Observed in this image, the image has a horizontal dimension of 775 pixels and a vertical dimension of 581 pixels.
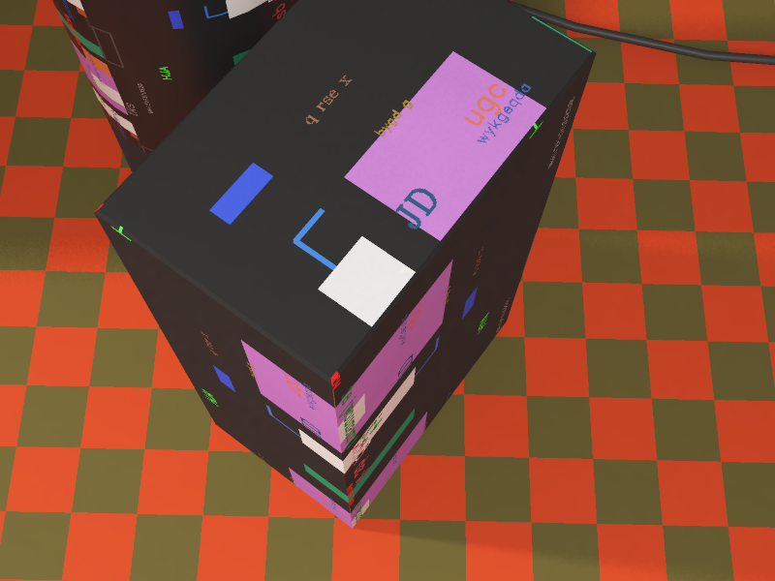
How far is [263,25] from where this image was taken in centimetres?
28.9

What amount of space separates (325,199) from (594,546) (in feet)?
0.62

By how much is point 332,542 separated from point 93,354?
111 mm

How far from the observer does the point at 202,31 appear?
0.916ft

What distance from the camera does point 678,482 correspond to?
346 mm

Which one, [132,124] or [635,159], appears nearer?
[132,124]

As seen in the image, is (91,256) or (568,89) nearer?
(568,89)

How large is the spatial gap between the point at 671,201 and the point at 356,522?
174 mm

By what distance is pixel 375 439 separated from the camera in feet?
0.88

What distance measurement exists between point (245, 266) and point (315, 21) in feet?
0.20

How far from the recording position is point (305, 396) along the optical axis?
211 mm

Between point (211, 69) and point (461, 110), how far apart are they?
4.44 inches

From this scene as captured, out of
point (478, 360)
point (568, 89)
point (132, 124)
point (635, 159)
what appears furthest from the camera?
point (635, 159)

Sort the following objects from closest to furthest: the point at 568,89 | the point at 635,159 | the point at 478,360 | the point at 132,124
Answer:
1. the point at 568,89
2. the point at 132,124
3. the point at 478,360
4. the point at 635,159

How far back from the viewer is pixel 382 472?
1.045ft

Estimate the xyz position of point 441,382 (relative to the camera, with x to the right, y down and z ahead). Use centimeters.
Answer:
(1.7, 2.9, 31.3)

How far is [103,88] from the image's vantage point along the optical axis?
32.3 cm

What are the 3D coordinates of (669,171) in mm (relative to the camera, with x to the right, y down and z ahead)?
(112, -47, 393)

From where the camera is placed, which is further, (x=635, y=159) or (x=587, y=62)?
(x=635, y=159)

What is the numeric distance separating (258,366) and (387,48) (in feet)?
0.24

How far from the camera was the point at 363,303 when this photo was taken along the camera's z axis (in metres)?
0.19

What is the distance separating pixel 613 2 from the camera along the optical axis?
1.395 ft

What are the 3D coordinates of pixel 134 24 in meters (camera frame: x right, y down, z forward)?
(-0.070, -0.074, 0.275)
